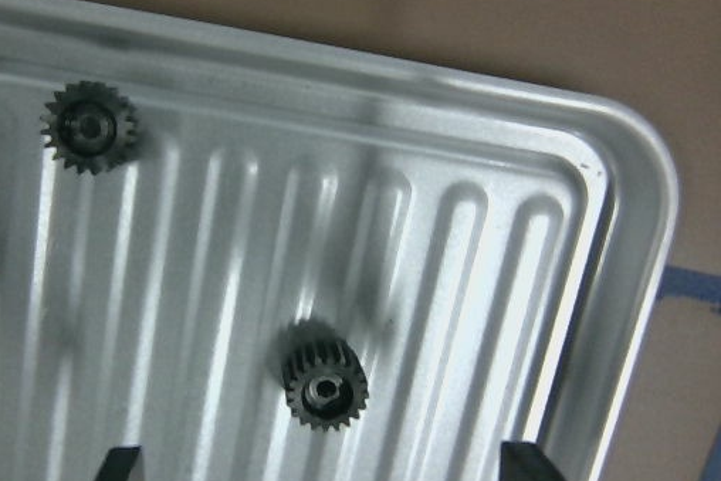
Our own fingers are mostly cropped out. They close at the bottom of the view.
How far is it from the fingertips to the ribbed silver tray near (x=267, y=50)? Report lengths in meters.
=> 0.100 meters.
